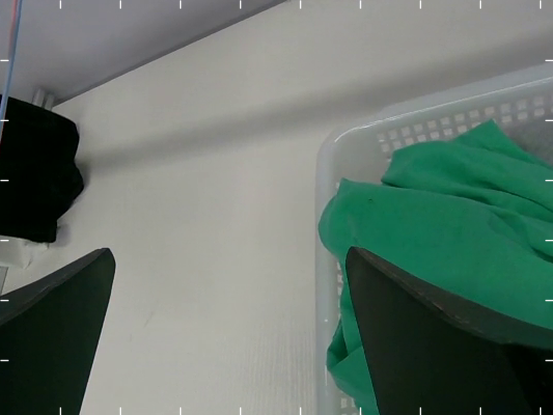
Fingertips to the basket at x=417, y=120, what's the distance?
260 millimetres
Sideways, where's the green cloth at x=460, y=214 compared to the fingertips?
126 millimetres right
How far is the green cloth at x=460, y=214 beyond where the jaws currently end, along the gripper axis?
57 millimetres
